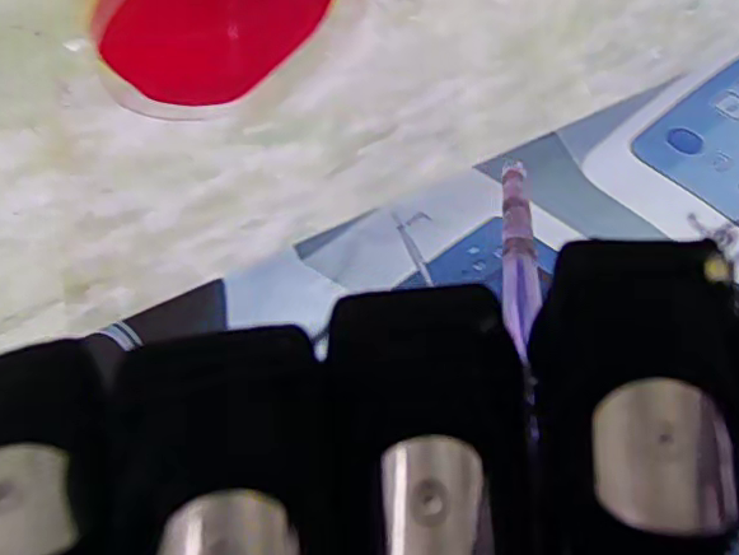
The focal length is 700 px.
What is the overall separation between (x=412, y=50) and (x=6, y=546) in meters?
0.269

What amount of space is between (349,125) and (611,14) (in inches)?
6.11

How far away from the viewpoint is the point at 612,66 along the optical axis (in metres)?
0.435

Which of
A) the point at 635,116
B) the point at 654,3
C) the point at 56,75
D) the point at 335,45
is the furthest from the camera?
the point at 635,116

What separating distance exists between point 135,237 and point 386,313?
0.299 meters

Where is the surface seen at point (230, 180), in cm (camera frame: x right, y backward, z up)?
(-6.5, -33.8, 4.7)

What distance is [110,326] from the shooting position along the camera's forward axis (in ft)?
1.609

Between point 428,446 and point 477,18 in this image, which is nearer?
point 428,446

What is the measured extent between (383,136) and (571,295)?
1.024 feet

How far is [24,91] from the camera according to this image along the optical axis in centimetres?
21.9

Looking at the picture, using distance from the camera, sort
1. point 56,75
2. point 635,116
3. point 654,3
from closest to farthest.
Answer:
point 56,75, point 654,3, point 635,116

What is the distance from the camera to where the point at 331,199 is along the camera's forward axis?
0.426 m

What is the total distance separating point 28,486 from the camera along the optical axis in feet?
0.229

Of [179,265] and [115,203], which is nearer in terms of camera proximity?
[115,203]

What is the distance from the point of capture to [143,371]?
7.4 cm

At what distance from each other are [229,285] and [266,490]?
471mm

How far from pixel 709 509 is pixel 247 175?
30.6 cm

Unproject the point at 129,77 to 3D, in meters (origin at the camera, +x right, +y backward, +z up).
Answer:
(-0.075, -0.223, 0.063)

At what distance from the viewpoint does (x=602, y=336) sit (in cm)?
6.8

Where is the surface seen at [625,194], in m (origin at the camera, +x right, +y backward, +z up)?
(0.203, -0.533, 0.066)

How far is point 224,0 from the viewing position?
201 mm

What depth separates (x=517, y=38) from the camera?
33.8 cm

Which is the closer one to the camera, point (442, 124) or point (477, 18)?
point (477, 18)
